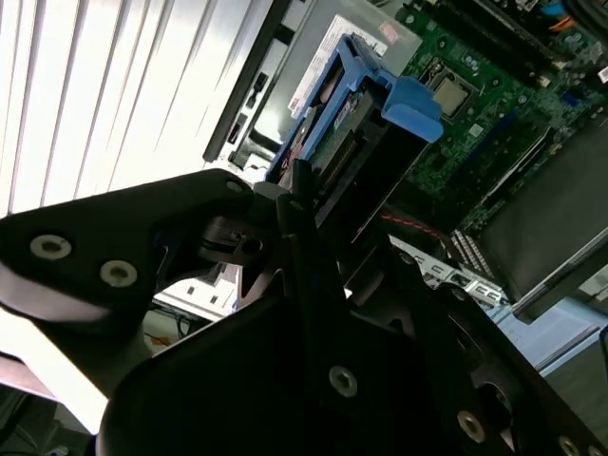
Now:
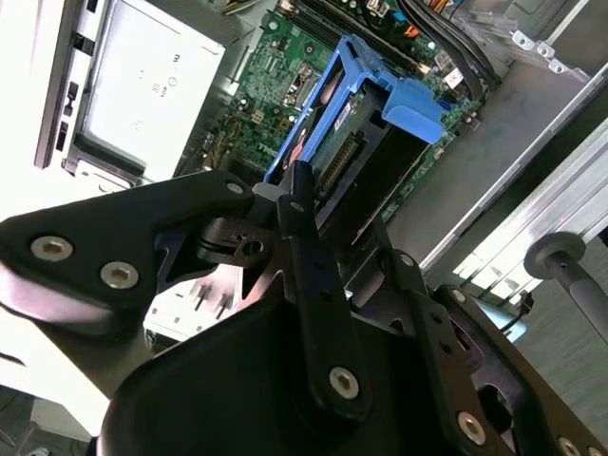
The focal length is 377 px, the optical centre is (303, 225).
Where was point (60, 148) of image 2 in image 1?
[232, 141]
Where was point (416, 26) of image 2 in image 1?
[574, 18]
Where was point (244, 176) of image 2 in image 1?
hidden
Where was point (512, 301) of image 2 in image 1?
[599, 297]
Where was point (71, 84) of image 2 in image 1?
[261, 74]
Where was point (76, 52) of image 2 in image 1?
[274, 42]
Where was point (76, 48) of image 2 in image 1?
[275, 39]
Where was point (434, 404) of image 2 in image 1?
on the gripper
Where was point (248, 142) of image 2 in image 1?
hidden
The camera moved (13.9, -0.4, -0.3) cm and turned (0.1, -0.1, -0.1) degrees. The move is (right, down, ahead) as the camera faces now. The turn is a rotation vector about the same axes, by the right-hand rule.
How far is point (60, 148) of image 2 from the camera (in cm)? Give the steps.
Match in image 1: (232, 141)
Lens distortion: small
Without the rotation = (232, 141) rotated by (-0.1, 0.1, 0.1) degrees = (233, 142)
Disparity in x = 233 - 60 = 173 px
Pixels from centre = 233 - 303 = -70 px
Depth = (focal length * move right - pixels from centre * move ahead) / disparity = (377 * 13.9 - (-70) * (-0.3)) / 173 = (5240.3 - 21) / 173 = 5219.3 / 173 = 30.2 cm
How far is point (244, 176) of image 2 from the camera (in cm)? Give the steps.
Match in image 1: hidden, so can't triangulate
Depth by eye ~ 39.8 cm
